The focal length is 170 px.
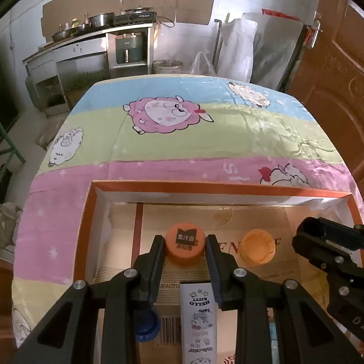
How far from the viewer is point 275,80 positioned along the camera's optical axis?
888 mm

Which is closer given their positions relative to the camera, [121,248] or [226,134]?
[121,248]

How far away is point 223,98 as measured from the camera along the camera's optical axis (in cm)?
28.2

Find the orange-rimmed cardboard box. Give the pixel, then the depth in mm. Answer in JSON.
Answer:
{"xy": [224, 186], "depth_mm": 134}

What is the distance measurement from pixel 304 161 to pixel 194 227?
0.679 ft

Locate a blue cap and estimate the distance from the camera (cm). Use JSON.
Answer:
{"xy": [147, 326], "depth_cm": 8.2}

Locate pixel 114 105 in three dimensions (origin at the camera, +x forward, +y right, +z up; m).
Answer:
(0.252, -0.113, 0.129)

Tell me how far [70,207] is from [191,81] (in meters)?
0.32

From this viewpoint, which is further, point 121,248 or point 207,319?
point 121,248

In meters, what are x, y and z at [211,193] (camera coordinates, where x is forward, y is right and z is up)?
(0.140, 0.025, -0.010)

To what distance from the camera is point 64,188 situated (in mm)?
155

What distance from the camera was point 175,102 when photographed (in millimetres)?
259

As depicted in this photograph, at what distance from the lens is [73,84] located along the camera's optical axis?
1.21 metres

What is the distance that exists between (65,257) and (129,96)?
26.9cm

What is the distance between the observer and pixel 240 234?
0.457 ft

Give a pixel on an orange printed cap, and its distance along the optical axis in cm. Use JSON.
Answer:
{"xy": [184, 242], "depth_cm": 11.4}

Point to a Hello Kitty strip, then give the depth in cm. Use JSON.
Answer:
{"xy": [199, 316], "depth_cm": 8.7}

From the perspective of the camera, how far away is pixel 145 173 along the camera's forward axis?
6.83 inches

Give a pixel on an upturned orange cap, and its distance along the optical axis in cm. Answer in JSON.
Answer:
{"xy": [259, 246], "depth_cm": 12.3}

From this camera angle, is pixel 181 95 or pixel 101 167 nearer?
pixel 101 167

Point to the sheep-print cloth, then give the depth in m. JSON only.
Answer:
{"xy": [188, 140], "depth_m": 0.207}

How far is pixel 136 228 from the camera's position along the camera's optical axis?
13.8 cm

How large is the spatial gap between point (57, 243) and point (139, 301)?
4.50 inches
